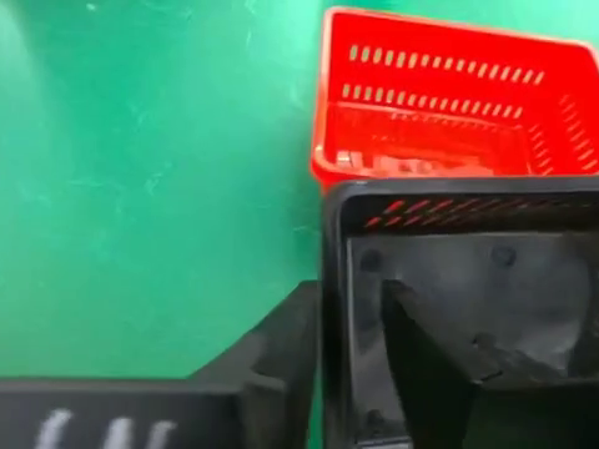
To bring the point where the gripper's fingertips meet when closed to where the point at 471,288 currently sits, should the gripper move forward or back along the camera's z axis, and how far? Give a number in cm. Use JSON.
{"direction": "forward", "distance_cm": 2.1}

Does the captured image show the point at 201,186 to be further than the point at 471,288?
Yes

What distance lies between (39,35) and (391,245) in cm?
28.7

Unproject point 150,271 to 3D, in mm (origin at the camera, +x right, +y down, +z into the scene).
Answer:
(-72, 23, 197)

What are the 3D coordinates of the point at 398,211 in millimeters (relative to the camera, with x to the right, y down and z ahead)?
(27, -4, 111)

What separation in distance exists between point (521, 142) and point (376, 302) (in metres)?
0.186

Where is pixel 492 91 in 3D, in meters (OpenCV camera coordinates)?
(0.117, -0.081, 0.242)

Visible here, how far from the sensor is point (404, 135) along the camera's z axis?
249mm

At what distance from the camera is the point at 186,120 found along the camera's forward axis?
24.8 cm

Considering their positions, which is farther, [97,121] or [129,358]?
[97,121]

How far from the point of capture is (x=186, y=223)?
0.212m

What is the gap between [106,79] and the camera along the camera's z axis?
0.856 feet

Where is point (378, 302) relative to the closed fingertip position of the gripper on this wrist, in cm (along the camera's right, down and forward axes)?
(1.1, 0.5, 1.6)

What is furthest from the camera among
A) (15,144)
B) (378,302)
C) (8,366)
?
(15,144)

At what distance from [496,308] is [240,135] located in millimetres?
173

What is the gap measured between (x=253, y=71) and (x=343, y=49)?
75mm

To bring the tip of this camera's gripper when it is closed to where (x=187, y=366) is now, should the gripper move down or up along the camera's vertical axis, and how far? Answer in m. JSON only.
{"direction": "down", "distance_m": 0.043}

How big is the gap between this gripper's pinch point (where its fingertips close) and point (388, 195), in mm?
29

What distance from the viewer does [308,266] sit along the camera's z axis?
0.206 metres

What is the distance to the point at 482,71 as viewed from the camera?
23.2 cm

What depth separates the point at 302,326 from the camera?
7.6cm

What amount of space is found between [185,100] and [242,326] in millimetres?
150

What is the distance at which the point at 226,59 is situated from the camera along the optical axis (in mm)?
280

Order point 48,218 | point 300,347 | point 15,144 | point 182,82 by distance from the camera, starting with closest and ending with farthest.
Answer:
point 300,347, point 48,218, point 15,144, point 182,82

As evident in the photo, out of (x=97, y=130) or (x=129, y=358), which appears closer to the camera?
(x=129, y=358)

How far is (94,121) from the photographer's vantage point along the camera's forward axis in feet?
0.794

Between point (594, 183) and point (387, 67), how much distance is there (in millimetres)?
156
